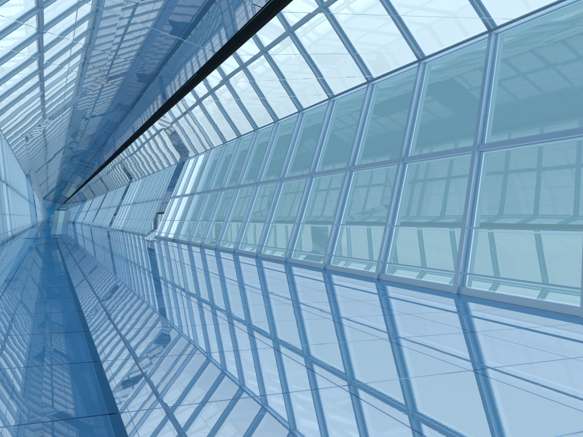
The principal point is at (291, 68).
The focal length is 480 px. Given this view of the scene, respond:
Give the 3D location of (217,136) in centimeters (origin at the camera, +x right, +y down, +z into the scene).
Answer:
(-298, 274, 1947)

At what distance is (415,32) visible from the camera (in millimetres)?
8368

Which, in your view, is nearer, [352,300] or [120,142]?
[352,300]

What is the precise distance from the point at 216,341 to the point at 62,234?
90.5ft

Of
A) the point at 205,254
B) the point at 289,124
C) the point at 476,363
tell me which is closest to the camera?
the point at 476,363

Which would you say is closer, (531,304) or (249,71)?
(531,304)

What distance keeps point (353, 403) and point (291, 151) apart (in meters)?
12.9

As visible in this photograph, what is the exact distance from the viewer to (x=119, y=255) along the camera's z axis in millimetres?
12560

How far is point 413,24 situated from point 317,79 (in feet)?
12.4

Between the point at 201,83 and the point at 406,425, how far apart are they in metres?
8.08

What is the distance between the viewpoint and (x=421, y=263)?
4310 cm

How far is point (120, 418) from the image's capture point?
2.24m

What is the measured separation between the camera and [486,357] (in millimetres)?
3544

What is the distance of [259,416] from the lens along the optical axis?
232 centimetres

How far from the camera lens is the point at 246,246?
3203cm

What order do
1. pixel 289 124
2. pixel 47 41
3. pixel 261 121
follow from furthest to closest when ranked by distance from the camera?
pixel 289 124 → pixel 261 121 → pixel 47 41

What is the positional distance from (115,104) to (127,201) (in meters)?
30.8

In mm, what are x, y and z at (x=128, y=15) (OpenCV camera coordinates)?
(-2483, -812, 7338)

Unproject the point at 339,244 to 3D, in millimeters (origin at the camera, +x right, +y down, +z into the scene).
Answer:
(3706, 13610, 37130)

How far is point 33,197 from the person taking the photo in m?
21.0

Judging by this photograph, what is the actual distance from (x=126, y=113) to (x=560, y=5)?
10740 mm

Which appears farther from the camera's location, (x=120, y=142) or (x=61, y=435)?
(x=120, y=142)

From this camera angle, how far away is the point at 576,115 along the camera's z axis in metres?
54.9
